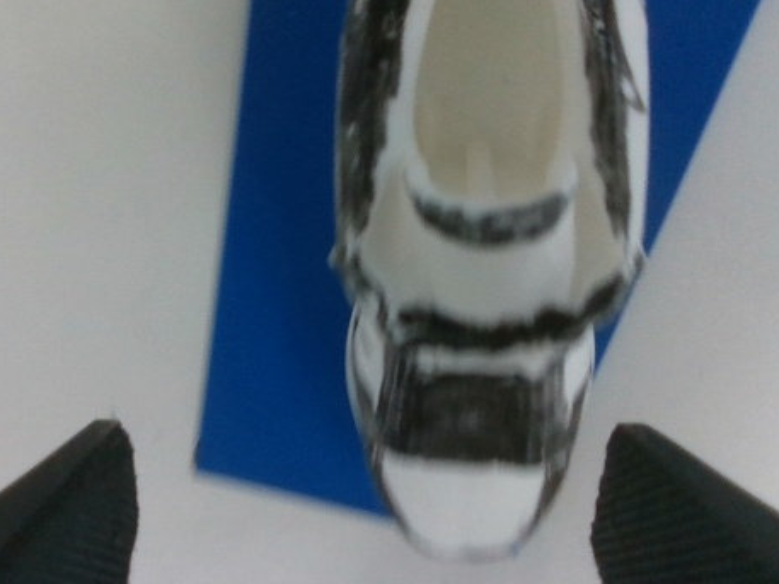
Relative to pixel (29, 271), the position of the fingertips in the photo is lower.
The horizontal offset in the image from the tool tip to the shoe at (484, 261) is 2.5 cm right.
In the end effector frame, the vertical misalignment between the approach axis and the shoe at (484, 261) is 2.1 cm up.
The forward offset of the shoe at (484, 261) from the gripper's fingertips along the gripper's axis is 4.1 cm.
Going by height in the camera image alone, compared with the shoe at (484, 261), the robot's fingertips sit lower.
